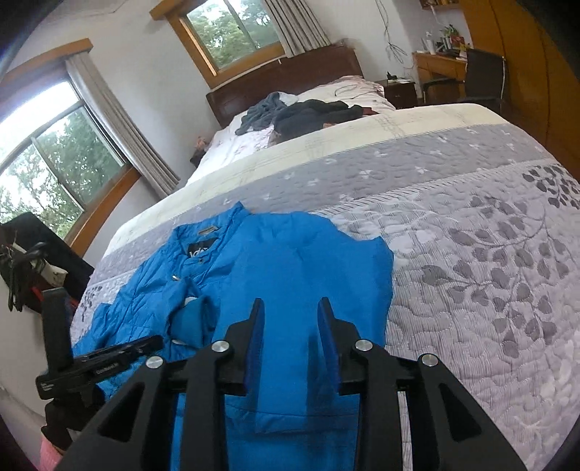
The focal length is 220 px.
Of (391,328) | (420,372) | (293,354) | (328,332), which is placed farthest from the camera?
(391,328)

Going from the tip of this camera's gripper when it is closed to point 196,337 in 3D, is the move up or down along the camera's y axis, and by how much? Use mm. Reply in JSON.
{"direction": "down", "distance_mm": 64}

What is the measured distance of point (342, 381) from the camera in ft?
0.215

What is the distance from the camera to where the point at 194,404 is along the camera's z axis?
1.95 inches

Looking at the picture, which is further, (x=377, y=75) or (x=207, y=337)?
(x=377, y=75)

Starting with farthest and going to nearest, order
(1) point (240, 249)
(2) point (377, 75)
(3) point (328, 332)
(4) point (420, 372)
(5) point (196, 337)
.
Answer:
(2) point (377, 75) → (1) point (240, 249) → (5) point (196, 337) → (3) point (328, 332) → (4) point (420, 372)

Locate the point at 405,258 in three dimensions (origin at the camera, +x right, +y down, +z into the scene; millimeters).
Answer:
(124, 11, 217)

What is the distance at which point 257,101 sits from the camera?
223.7cm

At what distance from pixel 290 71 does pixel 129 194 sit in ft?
7.028

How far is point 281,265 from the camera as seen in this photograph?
217mm

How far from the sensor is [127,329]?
0.315m

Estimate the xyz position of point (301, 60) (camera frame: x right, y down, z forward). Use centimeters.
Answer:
(12.1, -209.5, 183.3)

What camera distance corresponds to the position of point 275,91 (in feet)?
6.998

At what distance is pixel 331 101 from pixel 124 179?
205.5cm

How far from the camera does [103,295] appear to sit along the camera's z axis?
48.4 cm

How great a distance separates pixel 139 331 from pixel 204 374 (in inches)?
13.57

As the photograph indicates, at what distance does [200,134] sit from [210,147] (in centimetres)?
76.5

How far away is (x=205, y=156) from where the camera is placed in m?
2.036

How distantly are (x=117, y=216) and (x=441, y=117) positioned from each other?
2.180m

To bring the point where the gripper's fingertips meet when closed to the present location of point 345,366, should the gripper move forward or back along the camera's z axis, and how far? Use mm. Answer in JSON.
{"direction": "back", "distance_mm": 57}

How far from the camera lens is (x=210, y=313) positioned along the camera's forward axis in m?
0.250

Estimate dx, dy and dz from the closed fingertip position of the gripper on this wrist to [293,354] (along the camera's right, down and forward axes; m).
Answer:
(0.001, 0.041, 0.022)

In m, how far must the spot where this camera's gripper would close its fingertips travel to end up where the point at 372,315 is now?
0.065

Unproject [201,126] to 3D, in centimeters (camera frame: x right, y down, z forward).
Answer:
(-122.7, -167.0, 257.3)

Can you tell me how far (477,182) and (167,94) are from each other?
3.210 m

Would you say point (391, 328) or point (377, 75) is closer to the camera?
point (391, 328)
